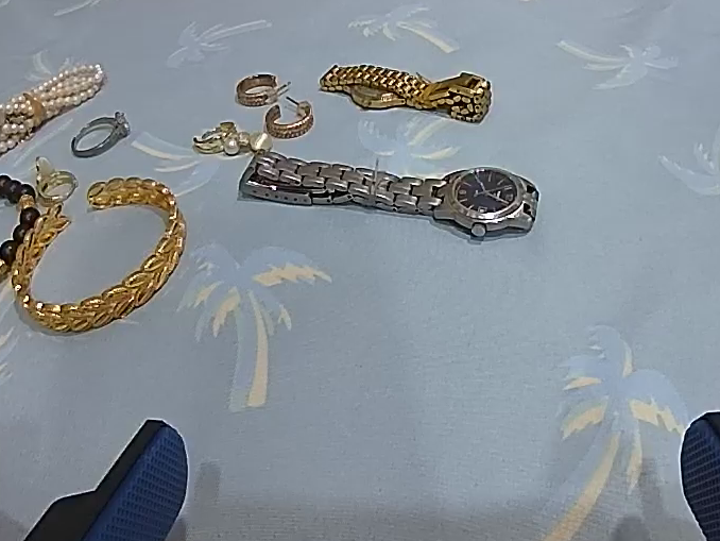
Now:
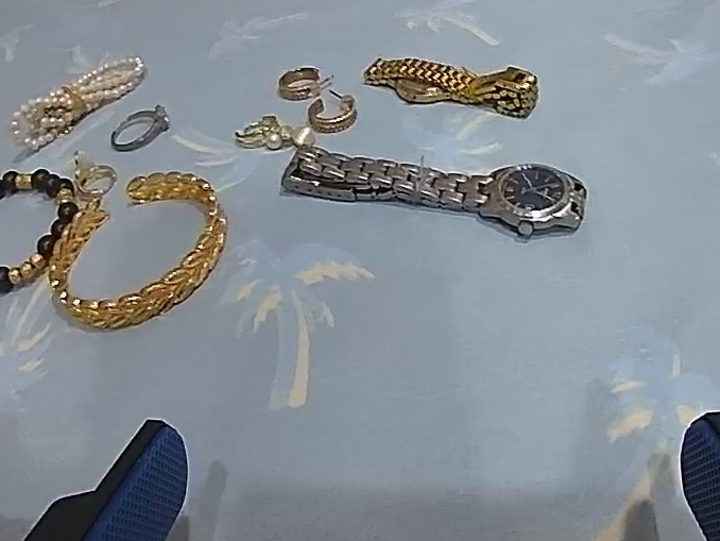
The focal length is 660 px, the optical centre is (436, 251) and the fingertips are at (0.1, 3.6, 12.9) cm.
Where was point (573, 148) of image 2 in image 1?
[526, 152]
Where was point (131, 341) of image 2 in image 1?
[93, 344]
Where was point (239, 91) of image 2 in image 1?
[198, 98]
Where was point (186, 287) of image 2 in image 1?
[146, 290]
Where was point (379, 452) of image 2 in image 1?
[340, 450]
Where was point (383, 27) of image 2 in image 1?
[340, 34]
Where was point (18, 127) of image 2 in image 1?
out of view
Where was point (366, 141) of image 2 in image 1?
[323, 146]
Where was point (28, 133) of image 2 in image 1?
out of view
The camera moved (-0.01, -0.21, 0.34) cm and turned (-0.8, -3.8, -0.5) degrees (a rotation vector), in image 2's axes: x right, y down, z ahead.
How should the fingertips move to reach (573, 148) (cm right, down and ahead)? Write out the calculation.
In image 1: (526, 152)
Lens distortion: small
With the camera's turn undone = (526, 152) rotated by (0.8, 3.8, 0.5) degrees = (572, 142)
Shift in y = 142 - 148 = -6 px, too small to triangulate
Depth: about 21.2 cm
Right of the camera = (x - centre x) * depth / focal length = (573 - 436) * 21.2 / 660 = 4.4 cm
Down from the camera = (y - centre y) * depth / focal length = (148 - 251) * 21.2 / 660 = -3.3 cm
From the fingertips = (right, down, depth) - fingertips = (4.4, -3.3, 21.2) - (0.1, 3.6, 12.9) = (4.3, -6.9, 8.3) cm
Between the fingers? no
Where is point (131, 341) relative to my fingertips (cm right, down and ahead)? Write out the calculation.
In image 1: (93, 344)
Lens distortion: too large to triangulate
Depth: about 16.6 cm
Right of the camera: about -8.4 cm
Down from the camera: about 2.5 cm
From the fingertips = (right, down, depth) - fingertips = (-8.4, 2.5, 16.6) - (0.1, 3.6, 12.9) = (-8.5, -1.1, 3.7) cm
Between the fingers? no
